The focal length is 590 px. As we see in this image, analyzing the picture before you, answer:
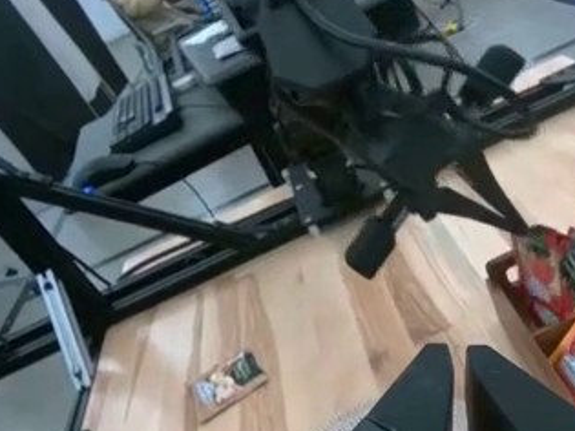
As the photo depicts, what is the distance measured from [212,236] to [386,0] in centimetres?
61.1

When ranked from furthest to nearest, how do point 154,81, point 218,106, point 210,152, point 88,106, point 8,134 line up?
1. point 88,106
2. point 8,134
3. point 154,81
4. point 218,106
5. point 210,152

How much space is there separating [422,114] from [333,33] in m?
0.07

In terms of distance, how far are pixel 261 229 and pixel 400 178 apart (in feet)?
1.41

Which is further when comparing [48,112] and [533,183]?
[48,112]

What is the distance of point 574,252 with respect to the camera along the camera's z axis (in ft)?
1.43

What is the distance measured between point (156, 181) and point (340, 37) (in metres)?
0.82

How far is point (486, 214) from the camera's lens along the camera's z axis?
1.371 feet

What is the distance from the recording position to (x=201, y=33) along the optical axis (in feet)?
4.67

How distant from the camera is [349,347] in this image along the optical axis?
0.57 meters

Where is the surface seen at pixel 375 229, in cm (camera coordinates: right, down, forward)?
(6.2, 1.0, 41.2)

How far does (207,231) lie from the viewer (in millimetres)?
786

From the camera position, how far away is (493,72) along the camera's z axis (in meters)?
0.39

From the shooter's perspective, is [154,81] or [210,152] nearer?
[210,152]

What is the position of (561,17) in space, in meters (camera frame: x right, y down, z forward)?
(1.603, -1.173, 3.335)

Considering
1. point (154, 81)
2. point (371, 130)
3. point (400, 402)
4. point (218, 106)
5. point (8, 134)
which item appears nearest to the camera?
point (400, 402)

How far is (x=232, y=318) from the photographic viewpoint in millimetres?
704

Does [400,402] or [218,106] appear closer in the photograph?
[400,402]

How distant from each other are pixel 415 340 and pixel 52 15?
421.3 cm

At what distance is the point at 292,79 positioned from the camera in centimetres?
34.9

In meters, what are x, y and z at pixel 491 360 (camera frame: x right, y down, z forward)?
(0.033, 0.023, 0.090)

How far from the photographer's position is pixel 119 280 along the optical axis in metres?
0.89

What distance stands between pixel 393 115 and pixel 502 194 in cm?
10.3
